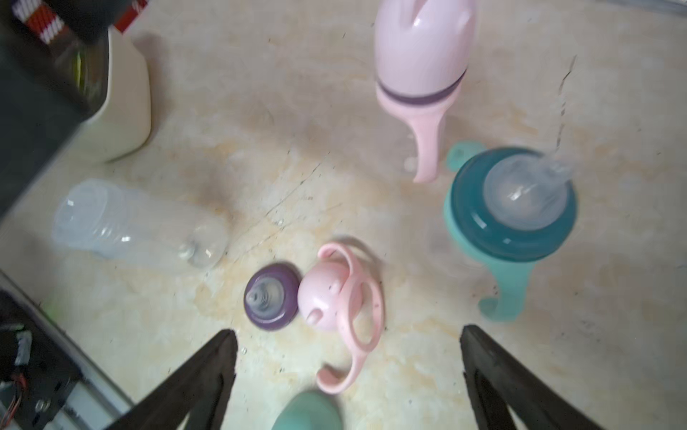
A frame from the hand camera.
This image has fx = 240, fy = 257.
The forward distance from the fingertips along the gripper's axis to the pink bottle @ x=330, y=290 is 11 cm.
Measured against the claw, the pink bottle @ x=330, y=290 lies left.
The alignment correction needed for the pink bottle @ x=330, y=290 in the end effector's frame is 2 cm to the left and 8 cm down.
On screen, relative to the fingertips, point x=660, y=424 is lower.
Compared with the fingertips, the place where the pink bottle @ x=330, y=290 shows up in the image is higher.
